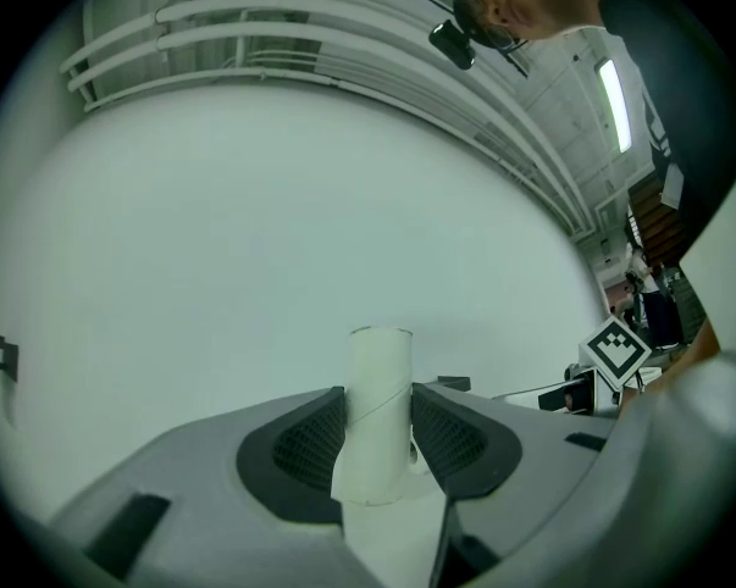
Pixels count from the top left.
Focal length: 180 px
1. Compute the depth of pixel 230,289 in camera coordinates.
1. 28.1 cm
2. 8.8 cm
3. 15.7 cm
1.
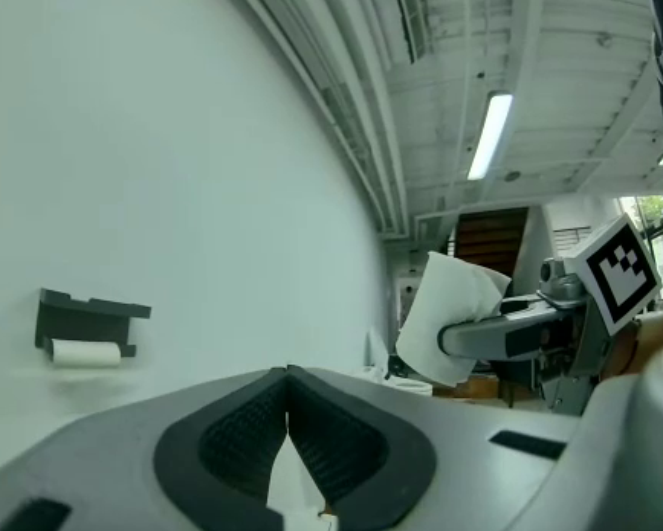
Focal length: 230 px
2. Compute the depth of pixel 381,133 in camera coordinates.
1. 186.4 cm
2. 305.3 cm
1.
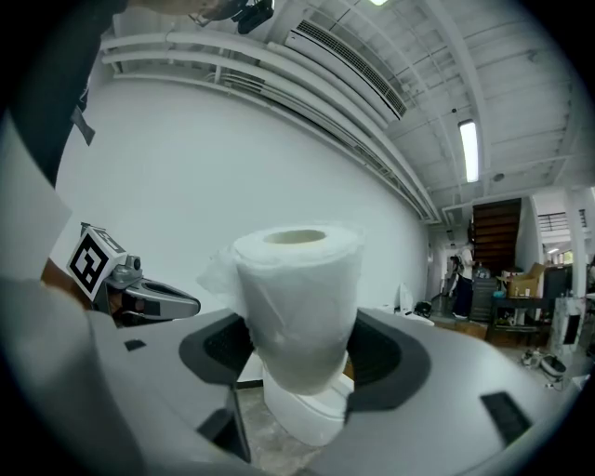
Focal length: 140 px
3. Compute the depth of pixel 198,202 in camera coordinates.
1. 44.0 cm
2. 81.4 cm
2.
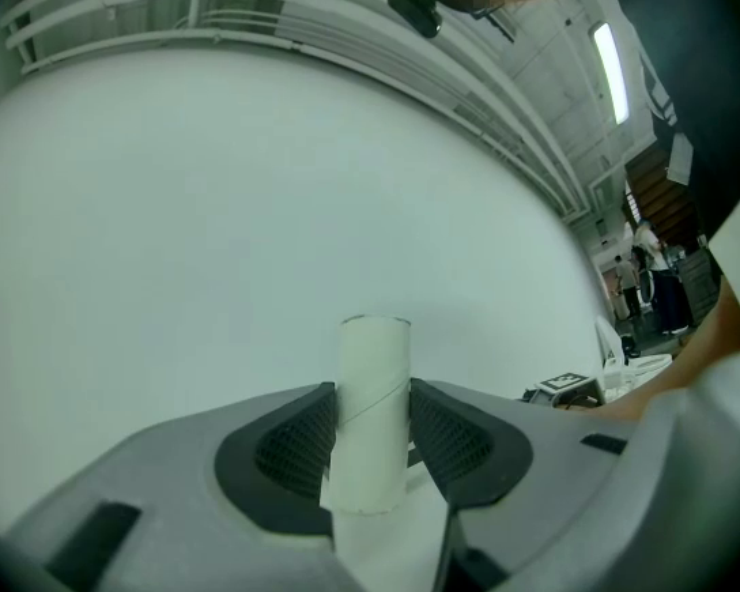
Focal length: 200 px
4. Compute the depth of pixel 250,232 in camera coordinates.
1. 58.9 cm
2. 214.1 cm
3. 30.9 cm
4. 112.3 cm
3.
